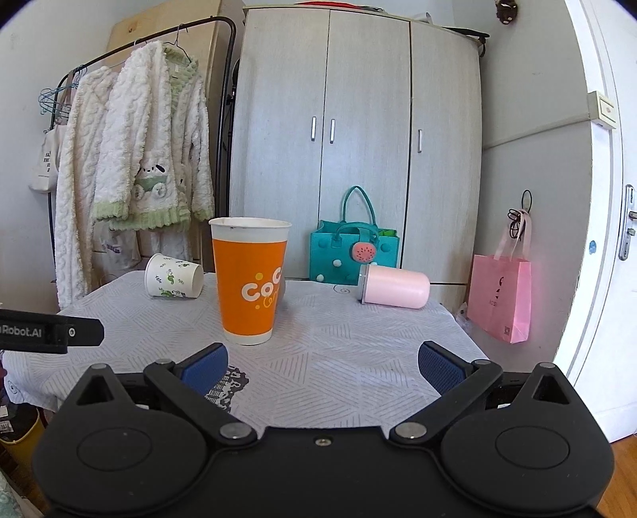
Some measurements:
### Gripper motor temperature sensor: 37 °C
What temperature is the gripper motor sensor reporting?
37 °C

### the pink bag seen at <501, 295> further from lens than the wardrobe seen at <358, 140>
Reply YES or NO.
NO

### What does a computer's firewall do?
It monitors network traffic and blocks connections that its rules do not allow.

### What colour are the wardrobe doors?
The wardrobe doors are a pale whitish grey.

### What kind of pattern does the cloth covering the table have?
It has a geometric pattern of fine lines.

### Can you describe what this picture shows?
A black gripper faces a cloth-covered table holding several cups and a handbag, with a wardrobe, a rack of fluffy clothes and a hanging bag behind it.

